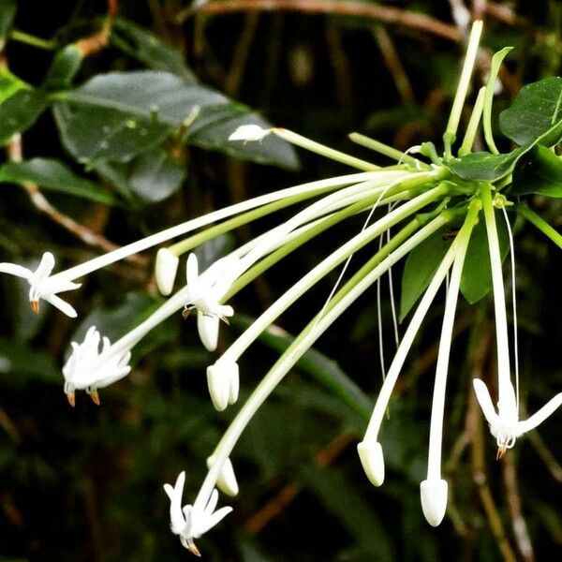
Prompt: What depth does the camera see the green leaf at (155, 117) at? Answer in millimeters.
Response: The camera is 719 mm from the green leaf at (155, 117).

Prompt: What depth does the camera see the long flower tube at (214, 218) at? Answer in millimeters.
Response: The camera is 530 mm from the long flower tube at (214, 218).

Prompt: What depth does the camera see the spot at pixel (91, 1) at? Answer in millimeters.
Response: The camera is 820 mm from the spot at pixel (91, 1).

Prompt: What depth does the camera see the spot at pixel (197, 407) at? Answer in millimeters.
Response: The camera is 1069 mm from the spot at pixel (197, 407).

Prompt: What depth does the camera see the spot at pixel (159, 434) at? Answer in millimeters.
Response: The camera is 1037 mm from the spot at pixel (159, 434).

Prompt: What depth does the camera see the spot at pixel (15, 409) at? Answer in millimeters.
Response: The camera is 1073 mm from the spot at pixel (15, 409).

